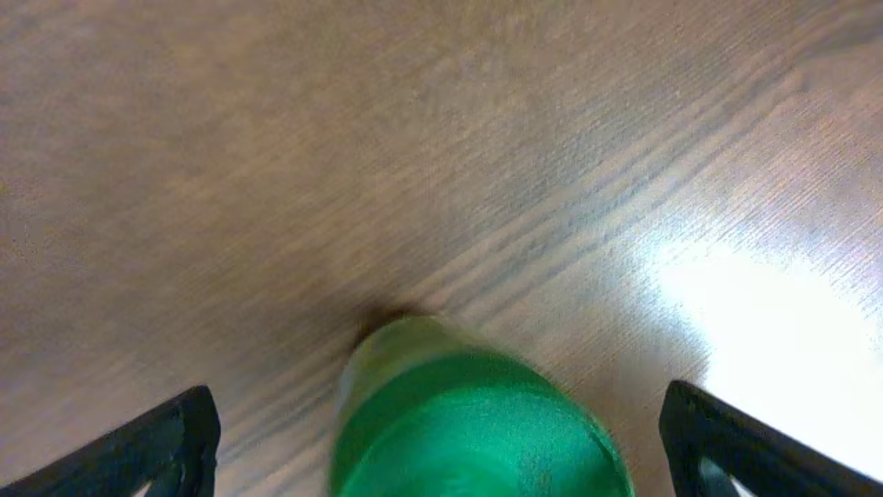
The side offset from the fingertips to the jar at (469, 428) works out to 0.6 cm to the right.
